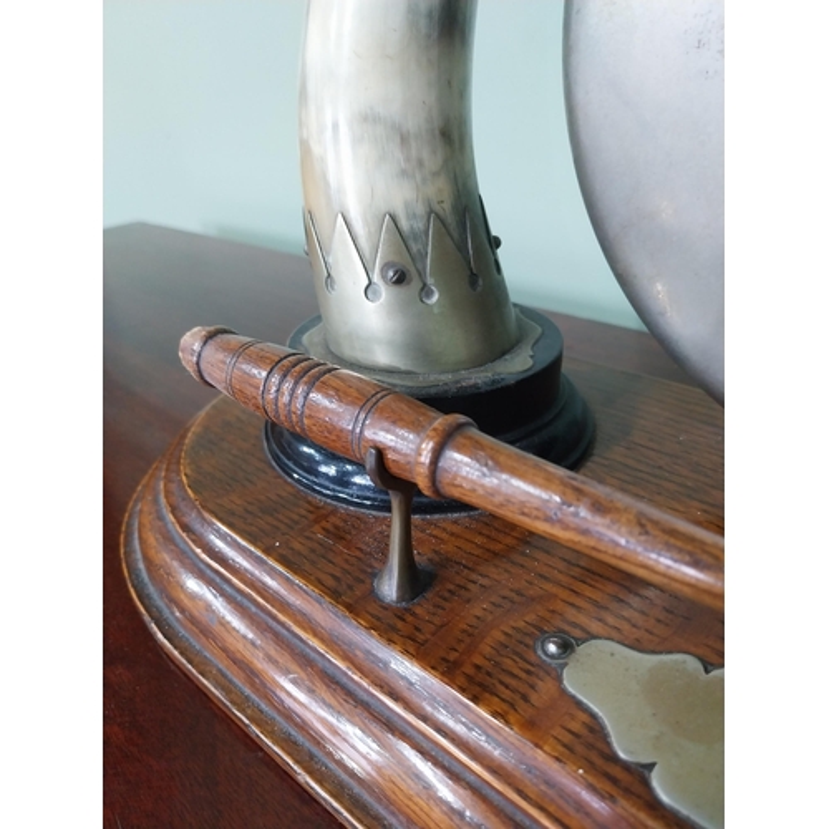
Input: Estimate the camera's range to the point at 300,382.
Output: 30.5 cm
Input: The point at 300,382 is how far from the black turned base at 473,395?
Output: 5.4 cm
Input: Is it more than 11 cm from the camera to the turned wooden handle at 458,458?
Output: yes
